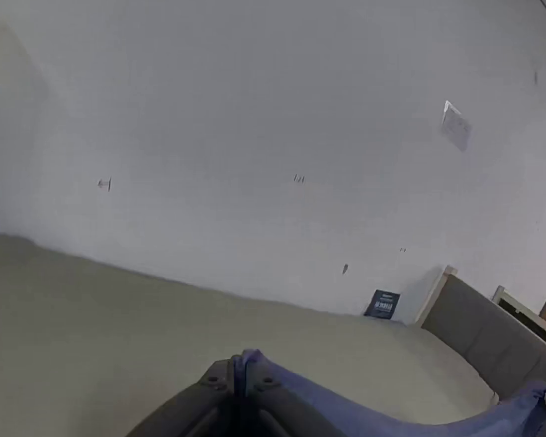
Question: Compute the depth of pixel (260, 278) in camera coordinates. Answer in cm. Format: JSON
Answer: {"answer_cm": 106.7}

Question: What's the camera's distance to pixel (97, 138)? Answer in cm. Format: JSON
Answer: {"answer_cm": 78.1}

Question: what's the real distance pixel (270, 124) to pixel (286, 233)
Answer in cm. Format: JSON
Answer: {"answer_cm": 39.8}

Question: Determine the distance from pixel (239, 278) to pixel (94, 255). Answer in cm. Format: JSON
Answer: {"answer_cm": 55.3}

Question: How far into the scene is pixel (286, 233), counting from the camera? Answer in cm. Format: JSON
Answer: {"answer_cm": 104.9}

